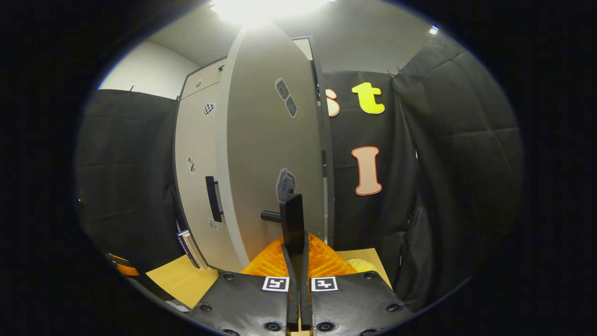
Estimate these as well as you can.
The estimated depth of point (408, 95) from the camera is 64.5 centimeters.
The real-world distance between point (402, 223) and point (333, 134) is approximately 80.3 centimeters.
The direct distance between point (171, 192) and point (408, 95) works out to 173.3 centimeters.
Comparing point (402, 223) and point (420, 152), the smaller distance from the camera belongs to point (420, 152).
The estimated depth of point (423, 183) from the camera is 66.5 centimeters.
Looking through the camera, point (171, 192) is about 78.3 centimeters away.
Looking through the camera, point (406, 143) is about 77.0 centimeters away.
